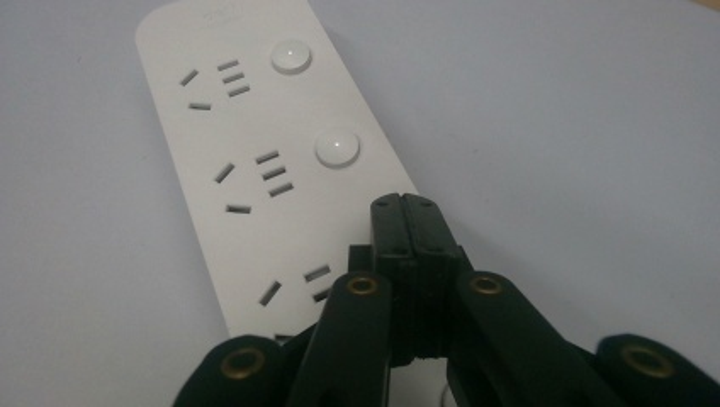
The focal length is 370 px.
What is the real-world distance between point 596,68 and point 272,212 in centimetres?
17.0

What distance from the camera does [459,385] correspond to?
0.071m

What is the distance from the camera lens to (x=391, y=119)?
16.4cm

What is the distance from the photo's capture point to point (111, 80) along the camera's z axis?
17.0 centimetres

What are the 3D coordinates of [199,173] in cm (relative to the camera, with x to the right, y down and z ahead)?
(-5.1, -0.9, 11.9)

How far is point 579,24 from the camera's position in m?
0.188

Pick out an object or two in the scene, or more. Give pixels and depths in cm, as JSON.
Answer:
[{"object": "white power strip", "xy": [257, 161], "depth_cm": 12.1}]

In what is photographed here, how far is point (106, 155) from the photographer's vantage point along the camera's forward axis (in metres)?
0.154

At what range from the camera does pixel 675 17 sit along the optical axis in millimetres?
191

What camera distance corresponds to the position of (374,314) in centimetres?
6.3

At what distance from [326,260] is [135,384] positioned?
3.12 inches

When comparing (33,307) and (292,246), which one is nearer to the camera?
(292,246)

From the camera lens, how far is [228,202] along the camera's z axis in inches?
4.53

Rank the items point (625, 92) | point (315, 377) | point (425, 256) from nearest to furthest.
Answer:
1. point (315, 377)
2. point (425, 256)
3. point (625, 92)

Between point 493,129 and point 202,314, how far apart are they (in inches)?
5.48

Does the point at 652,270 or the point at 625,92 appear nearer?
the point at 652,270

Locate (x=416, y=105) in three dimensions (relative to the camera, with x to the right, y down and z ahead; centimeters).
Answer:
(2.6, -4.4, 16.7)

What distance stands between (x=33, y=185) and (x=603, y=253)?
228mm
